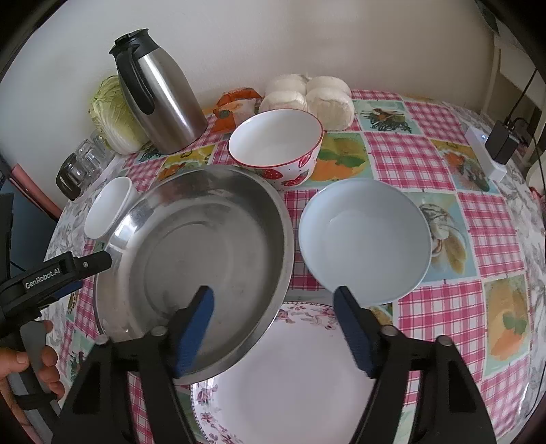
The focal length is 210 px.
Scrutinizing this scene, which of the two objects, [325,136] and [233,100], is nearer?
[325,136]

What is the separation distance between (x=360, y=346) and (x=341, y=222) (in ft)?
0.432

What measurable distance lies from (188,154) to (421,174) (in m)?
0.385

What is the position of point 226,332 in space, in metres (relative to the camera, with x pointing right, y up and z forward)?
(-0.037, -0.080, 0.154)

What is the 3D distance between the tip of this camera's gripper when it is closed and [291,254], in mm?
33

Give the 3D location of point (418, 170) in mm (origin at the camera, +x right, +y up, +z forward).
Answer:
(201, 87, 226)

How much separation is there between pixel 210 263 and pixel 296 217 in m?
0.106

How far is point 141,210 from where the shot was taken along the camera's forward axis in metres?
0.234

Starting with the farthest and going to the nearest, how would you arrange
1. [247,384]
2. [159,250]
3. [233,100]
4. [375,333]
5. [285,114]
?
[233,100] > [285,114] > [159,250] > [247,384] > [375,333]

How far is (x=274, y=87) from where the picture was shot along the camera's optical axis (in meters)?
0.281

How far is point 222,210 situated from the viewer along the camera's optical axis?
0.221m

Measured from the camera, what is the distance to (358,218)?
18.5cm

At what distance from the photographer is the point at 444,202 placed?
0.199 meters

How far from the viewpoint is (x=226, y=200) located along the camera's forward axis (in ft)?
0.735

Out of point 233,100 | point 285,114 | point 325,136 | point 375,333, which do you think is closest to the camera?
point 375,333

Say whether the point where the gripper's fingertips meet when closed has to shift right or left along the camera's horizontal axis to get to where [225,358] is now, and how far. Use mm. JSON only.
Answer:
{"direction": "left", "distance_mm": 32}

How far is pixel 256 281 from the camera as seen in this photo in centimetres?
17.2

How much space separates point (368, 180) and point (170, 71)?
36.4 cm

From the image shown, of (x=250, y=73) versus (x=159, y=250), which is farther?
(x=250, y=73)

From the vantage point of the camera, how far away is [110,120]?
296 mm

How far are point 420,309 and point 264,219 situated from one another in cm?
17.8

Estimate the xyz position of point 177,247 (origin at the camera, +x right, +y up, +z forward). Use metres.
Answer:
(-0.105, -0.014, 0.215)

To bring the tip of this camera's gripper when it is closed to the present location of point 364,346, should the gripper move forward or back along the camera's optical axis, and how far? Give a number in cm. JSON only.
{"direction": "back", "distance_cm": 6.1}

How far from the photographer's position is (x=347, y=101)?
0.239 meters

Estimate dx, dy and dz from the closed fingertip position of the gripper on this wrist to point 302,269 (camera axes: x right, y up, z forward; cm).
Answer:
(2.8, 0.2, 7.5)

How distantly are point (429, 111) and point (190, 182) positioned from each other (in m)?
0.467

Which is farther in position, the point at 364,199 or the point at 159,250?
the point at 159,250
